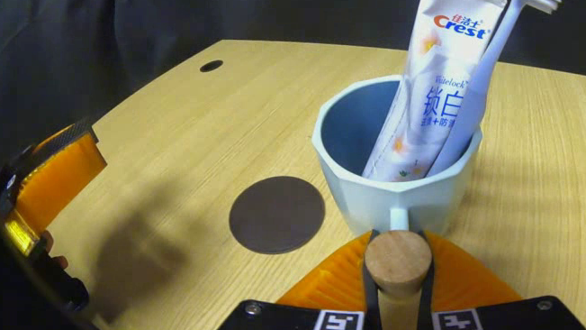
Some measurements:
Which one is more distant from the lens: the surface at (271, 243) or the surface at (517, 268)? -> The surface at (271, 243)
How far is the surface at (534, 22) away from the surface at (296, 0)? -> 41.7 cm
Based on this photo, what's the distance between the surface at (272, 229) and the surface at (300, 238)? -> 2.7 cm
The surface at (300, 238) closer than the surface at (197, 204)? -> Yep
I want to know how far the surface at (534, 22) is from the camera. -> 25.8 cm
